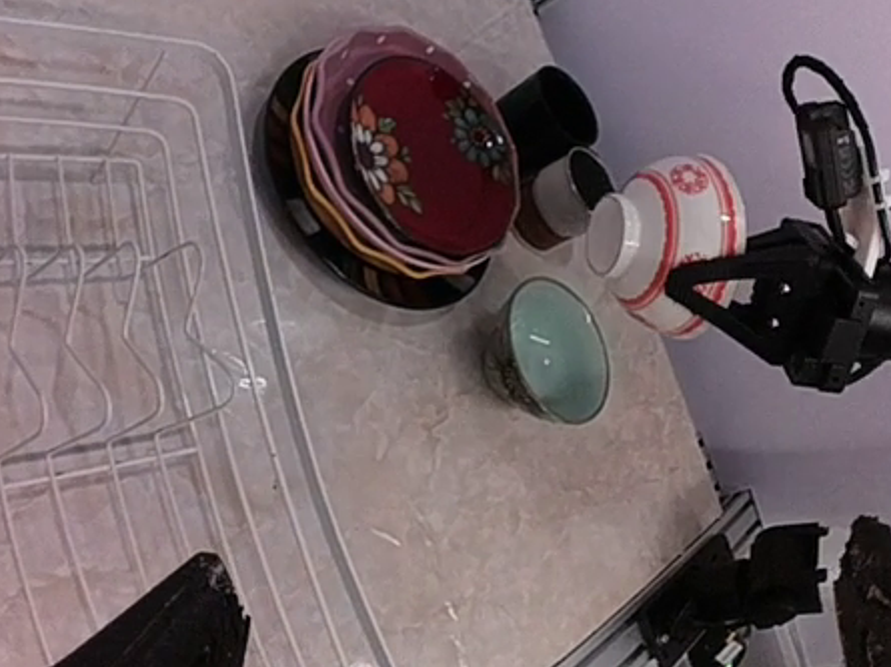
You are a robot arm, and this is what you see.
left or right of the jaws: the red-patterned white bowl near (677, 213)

right

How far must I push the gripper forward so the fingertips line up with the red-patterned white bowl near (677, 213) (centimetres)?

28.6

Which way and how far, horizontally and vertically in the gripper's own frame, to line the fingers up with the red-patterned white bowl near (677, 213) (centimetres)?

8.3 right, 6.5 down

